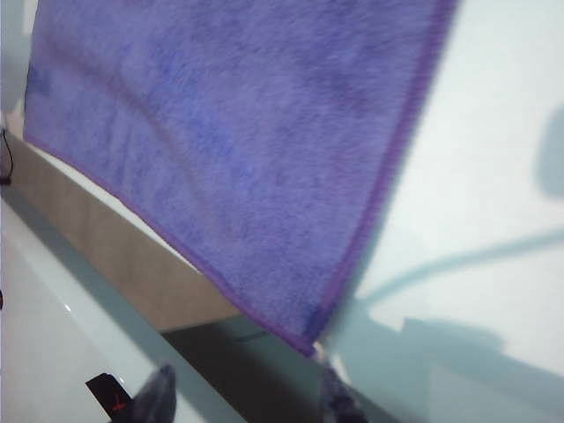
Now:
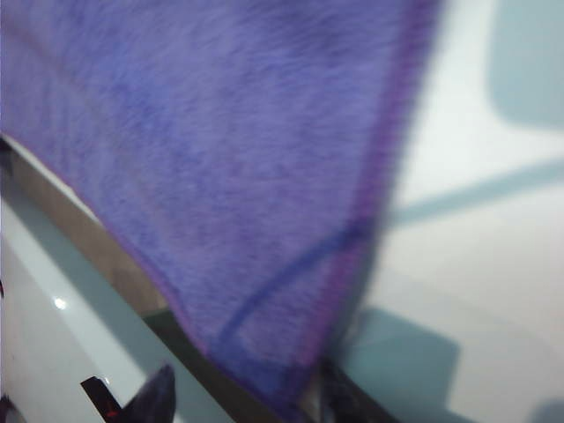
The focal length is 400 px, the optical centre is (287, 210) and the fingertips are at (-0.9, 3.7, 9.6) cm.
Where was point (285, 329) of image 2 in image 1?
[314, 283]
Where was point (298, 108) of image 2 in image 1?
[333, 141]
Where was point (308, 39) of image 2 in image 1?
[346, 100]
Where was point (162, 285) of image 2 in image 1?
[206, 270]
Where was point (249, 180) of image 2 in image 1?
[291, 188]
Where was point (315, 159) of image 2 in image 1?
[341, 174]
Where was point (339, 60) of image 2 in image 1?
[365, 114]
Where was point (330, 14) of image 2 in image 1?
[362, 87]
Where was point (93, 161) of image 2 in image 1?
[150, 177]
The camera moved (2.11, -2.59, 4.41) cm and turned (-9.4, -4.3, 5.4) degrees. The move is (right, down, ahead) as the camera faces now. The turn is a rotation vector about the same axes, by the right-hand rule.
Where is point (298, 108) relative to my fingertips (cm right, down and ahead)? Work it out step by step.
Match in image 1: (333, 141)
Lens distortion: small
Corrected for the turn = (333, 141) rotated by (9.4, 4.3, -5.4) degrees = (356, 64)
Disparity in x = 356 − 298 = 58 px
Pixels from centre = 356 − 287 = 69 px
Depth = (focal length × move right − pixels from centre × move ahead) / disparity = (400 × 2.11 − 69 × 4.41) / 58 = (844 − 304.29) / 58 = 539.71 / 58 = 9.3 cm
Right of the camera = (x − centre x) × depth / focal length = (298 − 287) × 9.3 / 400 = 0.3 cm
Down from the camera = (y − centre y) × depth / focal length = (108 − 210) × 9.3 / 400 = -2.4 cm
Offset = (right, down, depth) − fingertips = (0.3, -2.4, 9.3) − (-0.9, 3.7, 9.6) = (1.2, -6.1, -0.3) cm
If I closed now, would that point be between the fingertips? no
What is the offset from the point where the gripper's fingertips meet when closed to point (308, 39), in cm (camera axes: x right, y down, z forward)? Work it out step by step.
Match in image 1: (346, 100)
Lens distortion: small
Corrected for the turn = (346, 100) rotated by (9.4, 4.3, -5.4) degrees = (367, 16)
Disparity in x = 367 − 308 = 59 px
Pixels from centre = 367 − 287 = 80 px
Depth = (focal length × move right − pixels from centre × move ahead) / disparity = (400 × 2.11 − 80 × 4.41) / 59 = (844 − 352.8) / 59 = 491.2 / 59 = 8.3 cm
Right of the camera = (x − centre x) × depth / focal length = (308 − 287) × 8.3 / 400 = 0.4 cm
Down from the camera = (y − centre y) × depth / focal length = (39 − 210) × 8.3 / 400 = -3.5 cm
Offset = (right, down, depth) − fingertips = (0.4, -3.5, 8.3) − (-0.9, 3.7, 9.6) = (1.3, -7.2, -1.3) cm
If I closed now, would that point be between the fingertips? no
